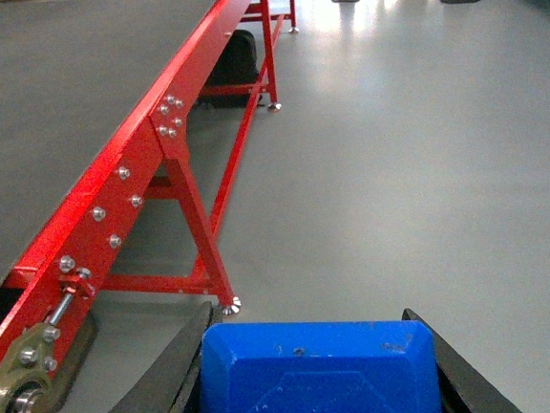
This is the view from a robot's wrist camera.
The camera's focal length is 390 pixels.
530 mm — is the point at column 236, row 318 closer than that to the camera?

no

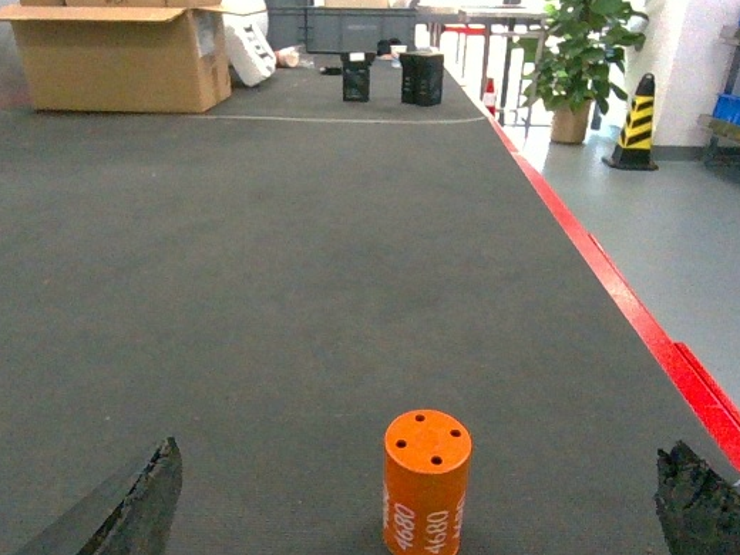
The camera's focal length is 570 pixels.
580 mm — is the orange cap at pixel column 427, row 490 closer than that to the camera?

yes

